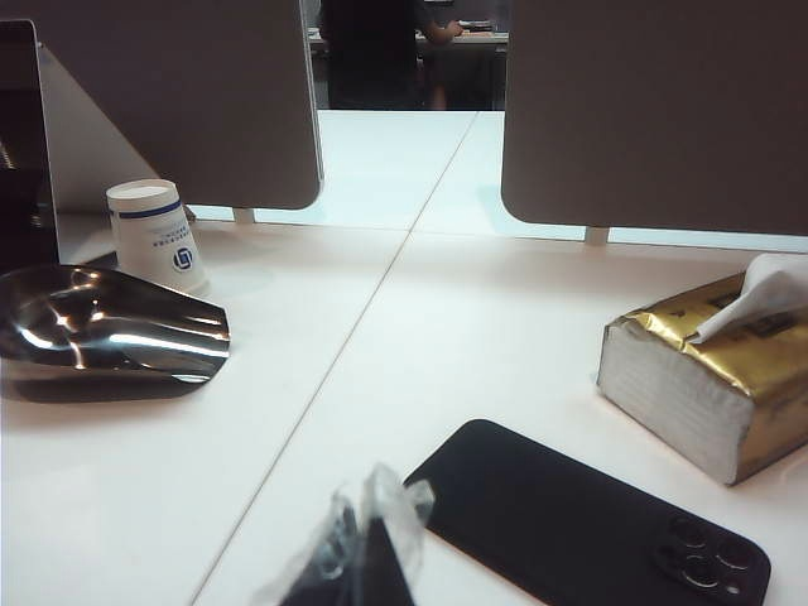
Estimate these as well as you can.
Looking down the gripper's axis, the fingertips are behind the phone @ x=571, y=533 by 4.7 inches.
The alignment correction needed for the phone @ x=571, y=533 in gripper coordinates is 3.2 inches right and 5.7 inches down.
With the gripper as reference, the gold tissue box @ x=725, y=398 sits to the right.
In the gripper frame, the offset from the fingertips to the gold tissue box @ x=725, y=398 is 6.5 inches right, 4.1 inches down and 6.7 inches forward.
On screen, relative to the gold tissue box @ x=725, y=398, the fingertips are lower.
